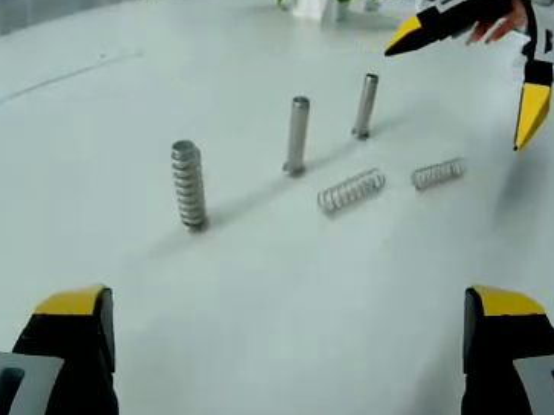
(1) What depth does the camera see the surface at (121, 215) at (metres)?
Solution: It's roughly 0.196 m from the lens.
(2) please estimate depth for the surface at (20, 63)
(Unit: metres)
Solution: I'd estimate 0.411 m.
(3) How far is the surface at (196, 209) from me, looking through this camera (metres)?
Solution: Around 0.181 m.
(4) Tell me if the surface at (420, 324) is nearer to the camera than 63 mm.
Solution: no
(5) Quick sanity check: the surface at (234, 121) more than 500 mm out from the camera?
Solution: no
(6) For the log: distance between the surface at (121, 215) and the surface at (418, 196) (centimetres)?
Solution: About 21.1 cm, straight-line.
